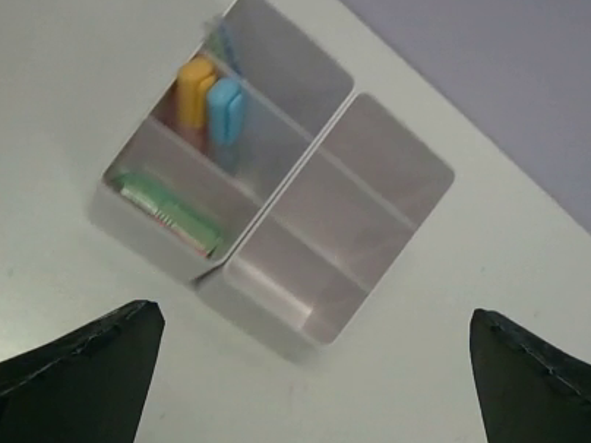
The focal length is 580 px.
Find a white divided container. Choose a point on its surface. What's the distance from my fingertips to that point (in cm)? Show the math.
Where the fingertips would meet: at (311, 319), depth ≈ 14.9 cm
White divided container: at (307, 265), depth ≈ 40.8 cm
Forward = object depth - fingertip depth = 40.8 - 14.9 = 25.9 cm
Right of the fingertips ≈ -1.3 cm
Down from the fingertips ≈ -0.9 cm
Distance = sqrt(forward^2 + right^2 + down^2) = sqrt(25.9^2 + (-1.3)^2 + (-0.9)^2) = 25.9 cm
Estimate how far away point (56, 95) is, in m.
0.417
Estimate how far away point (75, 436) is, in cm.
10.3
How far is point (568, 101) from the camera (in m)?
0.556
